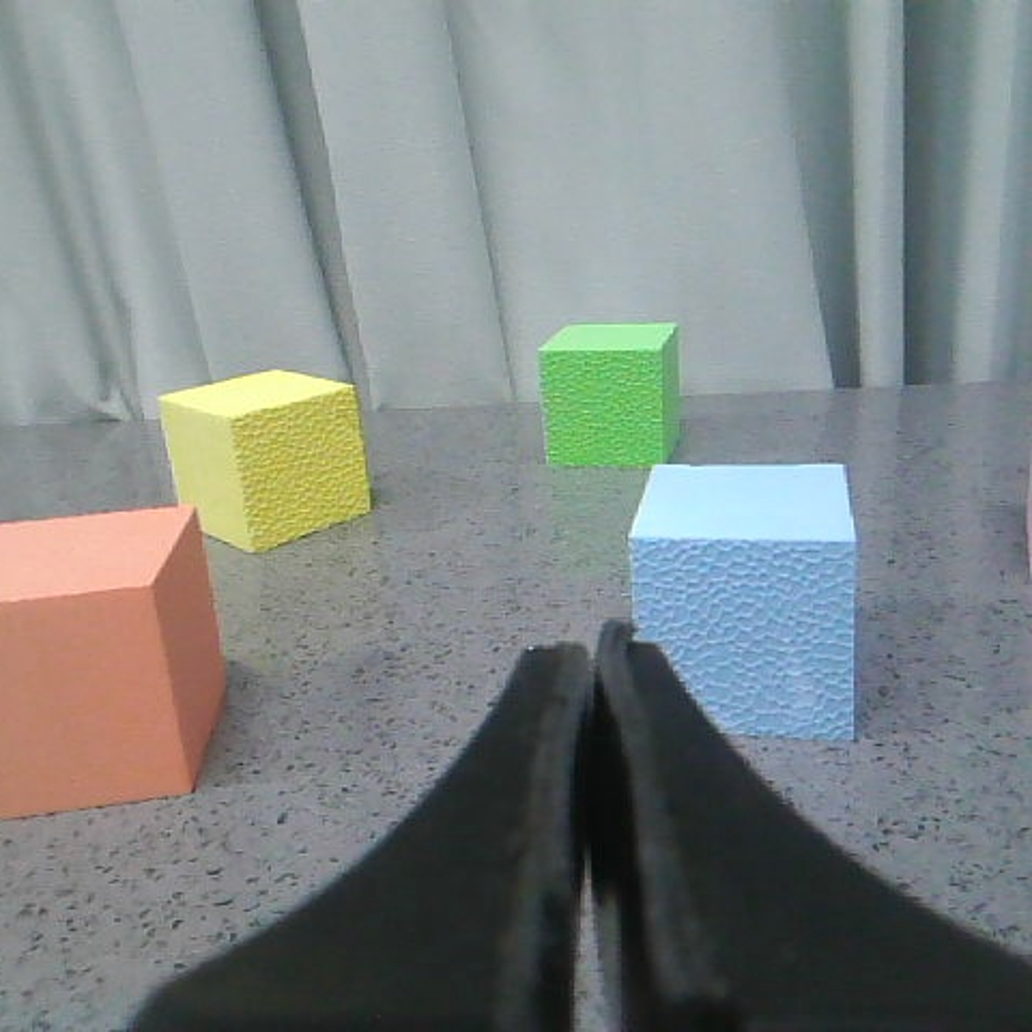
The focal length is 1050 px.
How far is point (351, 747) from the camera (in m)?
0.303
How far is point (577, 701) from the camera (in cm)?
10.3
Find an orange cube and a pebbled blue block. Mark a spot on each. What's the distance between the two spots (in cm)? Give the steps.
Orange cube: pixel (63, 656), depth ≈ 26.8 cm
Pebbled blue block: pixel (742, 596), depth ≈ 28.3 cm
Offset in the image plane ≈ 17.4 cm
Depth offset = 28.3 − 26.8 = 1.5 cm
Total distance = √(offset in the image plane² + depth offset²) = √(17.4² + 1.5²) = 17.5 cm
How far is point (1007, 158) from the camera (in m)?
0.612
